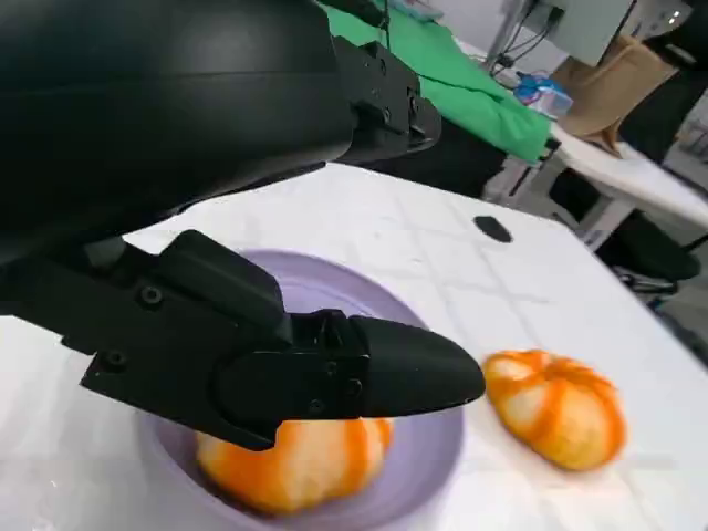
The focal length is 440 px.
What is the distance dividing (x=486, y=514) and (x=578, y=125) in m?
1.067

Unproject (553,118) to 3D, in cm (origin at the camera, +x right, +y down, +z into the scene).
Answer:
(48.1, -37.0, 107.4)

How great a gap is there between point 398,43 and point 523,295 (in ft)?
1.981

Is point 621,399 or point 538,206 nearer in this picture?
point 621,399

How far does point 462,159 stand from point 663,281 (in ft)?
3.693

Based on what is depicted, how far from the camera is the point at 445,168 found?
78.2 centimetres

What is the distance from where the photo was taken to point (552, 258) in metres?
0.583

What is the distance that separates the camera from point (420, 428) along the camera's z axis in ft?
0.892

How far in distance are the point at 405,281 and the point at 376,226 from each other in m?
0.087

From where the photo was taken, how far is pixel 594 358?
16.77 inches

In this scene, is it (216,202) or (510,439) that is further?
(216,202)

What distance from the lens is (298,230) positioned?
0.403 metres

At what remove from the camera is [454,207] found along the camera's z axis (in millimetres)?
590

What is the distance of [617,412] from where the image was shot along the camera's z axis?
11.63 inches

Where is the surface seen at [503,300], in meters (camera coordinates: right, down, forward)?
(0.148, 0.034, 0.447)

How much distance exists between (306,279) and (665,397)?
0.368m

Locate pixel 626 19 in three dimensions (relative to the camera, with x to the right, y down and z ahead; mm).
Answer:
(586, -547, 945)

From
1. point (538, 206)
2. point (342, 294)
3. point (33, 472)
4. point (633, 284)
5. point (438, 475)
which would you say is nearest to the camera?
point (33, 472)

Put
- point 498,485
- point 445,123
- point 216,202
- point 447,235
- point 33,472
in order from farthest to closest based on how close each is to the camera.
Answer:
point 445,123
point 447,235
point 216,202
point 498,485
point 33,472

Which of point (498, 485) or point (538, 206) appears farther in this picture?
point (538, 206)

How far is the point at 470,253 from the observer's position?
50.1 cm

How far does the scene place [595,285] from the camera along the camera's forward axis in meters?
0.569

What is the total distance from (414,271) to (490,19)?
1.951 metres
